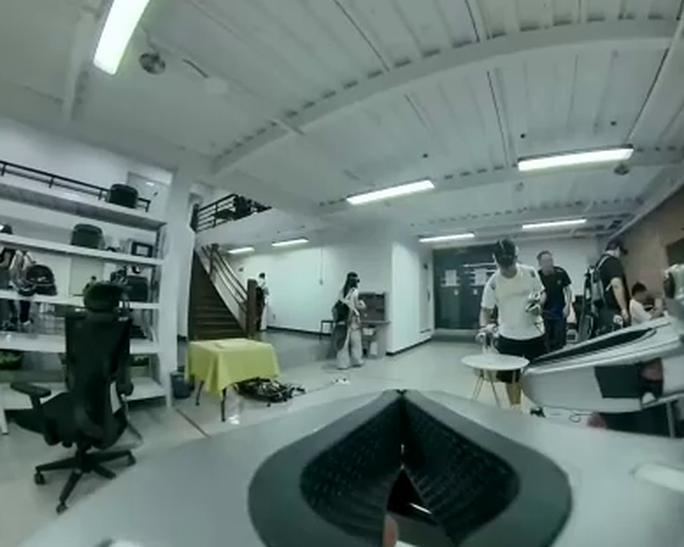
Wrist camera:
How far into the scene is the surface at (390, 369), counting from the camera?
Roughly 4171 millimetres.
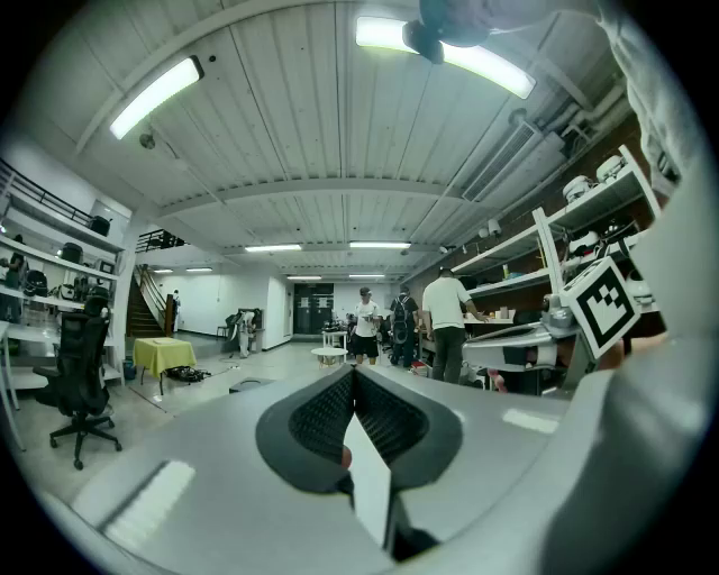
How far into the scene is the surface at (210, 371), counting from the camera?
Roughly 2425 millimetres.
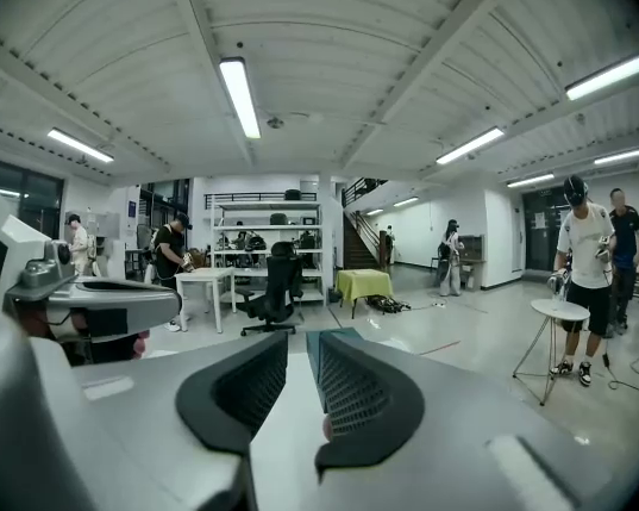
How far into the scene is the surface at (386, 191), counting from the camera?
Roughly 5065 millimetres.
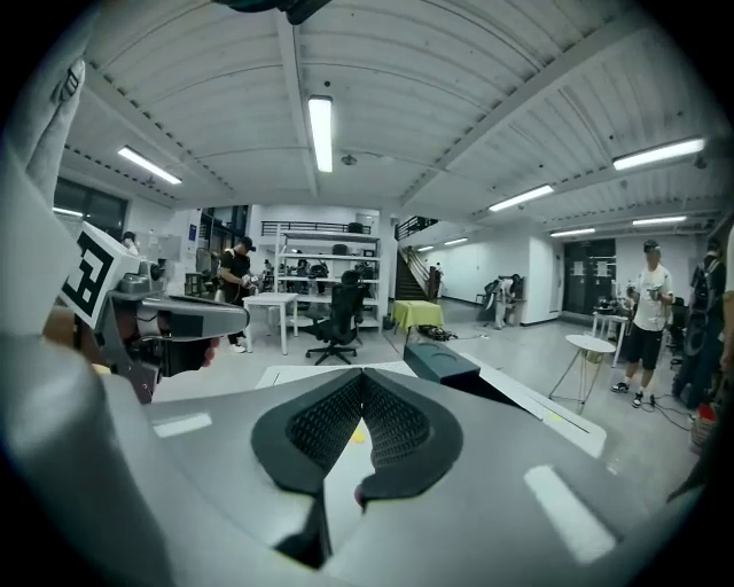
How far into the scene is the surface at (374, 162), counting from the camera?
Roughly 2420 millimetres.
